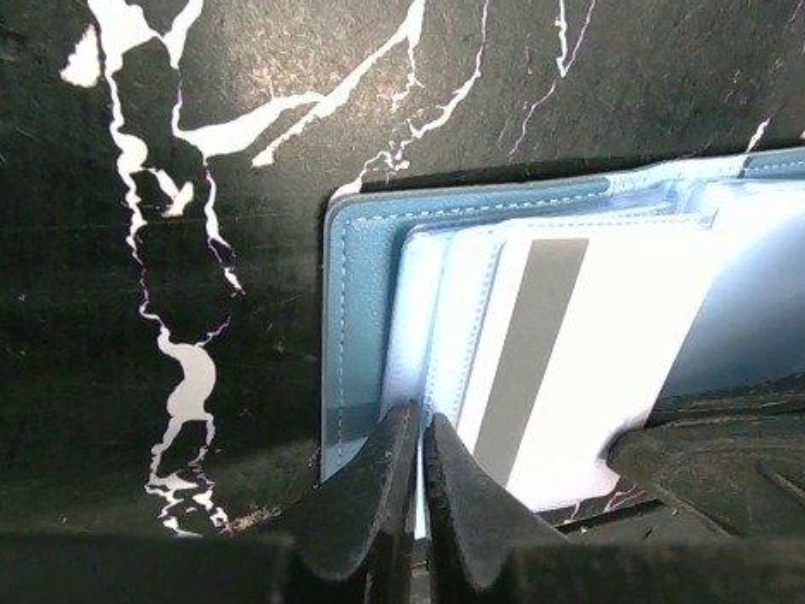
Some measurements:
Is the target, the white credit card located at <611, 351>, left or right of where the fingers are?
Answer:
right
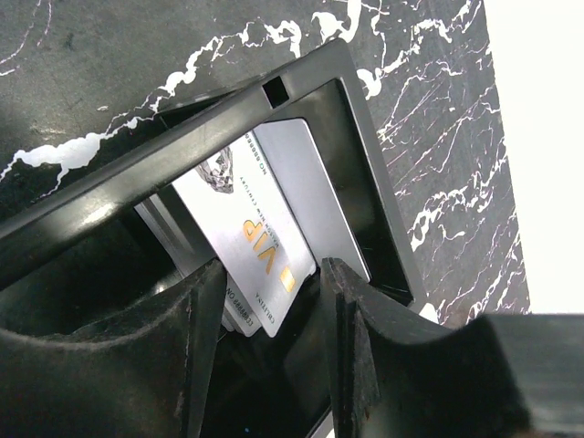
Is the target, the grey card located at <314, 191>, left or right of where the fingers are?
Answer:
right
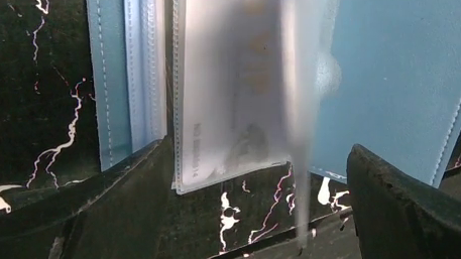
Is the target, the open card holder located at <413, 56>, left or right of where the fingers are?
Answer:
right
